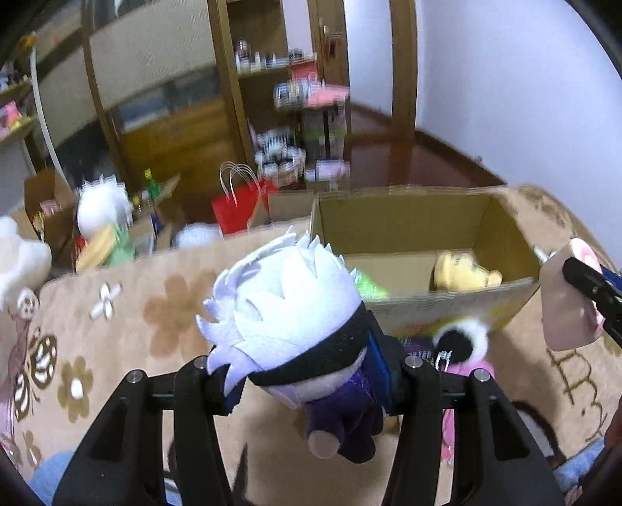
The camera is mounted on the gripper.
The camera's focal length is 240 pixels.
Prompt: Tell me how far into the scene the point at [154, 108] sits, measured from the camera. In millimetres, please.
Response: 895 mm

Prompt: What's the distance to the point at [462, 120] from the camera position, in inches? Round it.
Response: 52 in

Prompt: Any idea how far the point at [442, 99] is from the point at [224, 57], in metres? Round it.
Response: 1.64 m

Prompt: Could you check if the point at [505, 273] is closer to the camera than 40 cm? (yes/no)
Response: yes

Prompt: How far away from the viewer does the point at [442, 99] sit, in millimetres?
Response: 1406 mm

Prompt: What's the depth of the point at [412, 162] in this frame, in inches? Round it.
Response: 62 in

